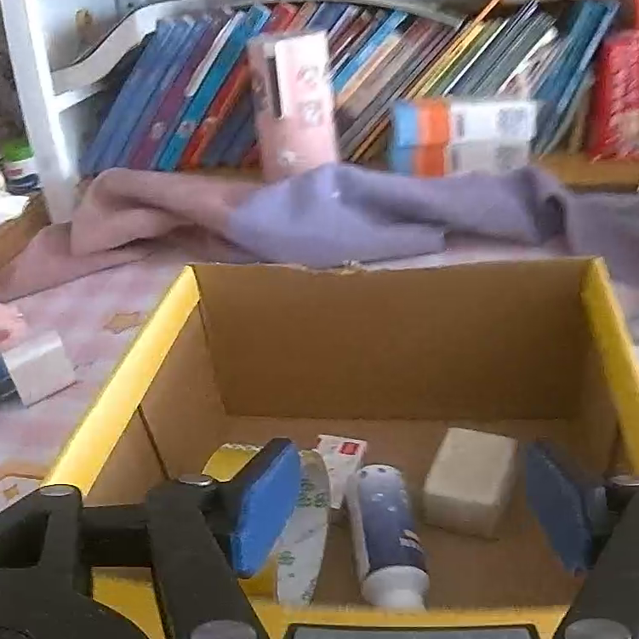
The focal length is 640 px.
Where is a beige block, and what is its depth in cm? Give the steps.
Pixel: (467, 482)
Endpoints: (428, 470), (512, 492)
Size in pixels = √((512 − 428)² + (492 − 470)²) = 87 px
Physical size ≈ 4.6 cm
Depth = focal length × physical size / size in pixels = 640 × 4.6 / 87 = 33.8 cm
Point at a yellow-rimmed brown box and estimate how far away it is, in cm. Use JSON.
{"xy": [626, 363], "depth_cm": 26.5}
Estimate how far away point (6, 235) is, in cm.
64.2
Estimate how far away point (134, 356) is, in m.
0.29
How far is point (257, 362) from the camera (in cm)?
39.0
